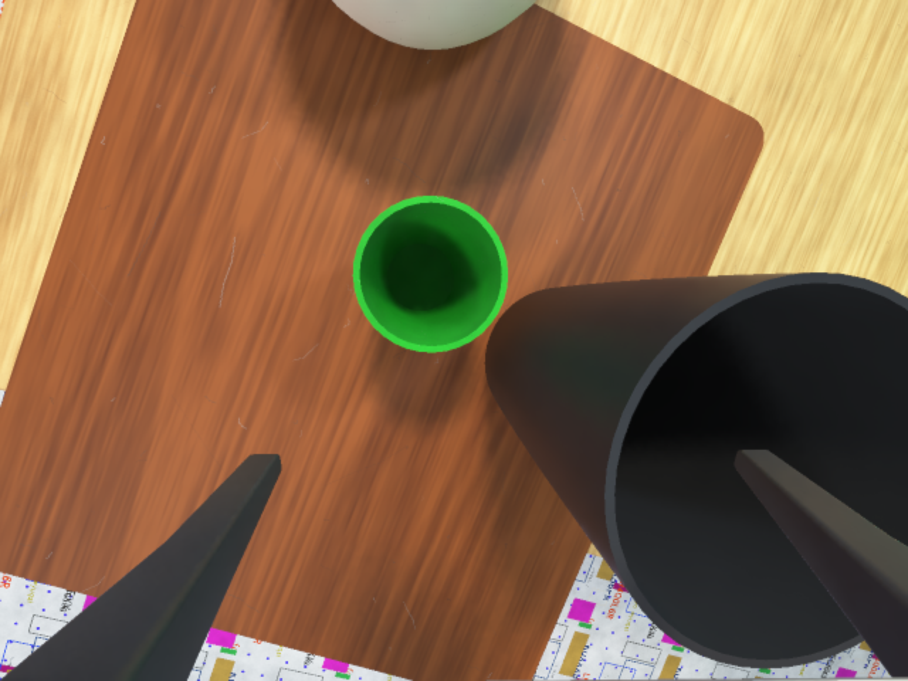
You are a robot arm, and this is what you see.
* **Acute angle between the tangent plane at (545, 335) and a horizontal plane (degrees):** 88
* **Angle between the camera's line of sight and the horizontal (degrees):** 80
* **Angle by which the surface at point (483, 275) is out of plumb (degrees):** 6
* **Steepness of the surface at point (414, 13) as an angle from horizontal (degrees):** 86
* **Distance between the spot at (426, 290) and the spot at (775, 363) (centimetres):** 19.8
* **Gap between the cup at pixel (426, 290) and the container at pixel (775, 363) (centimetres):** 2.0
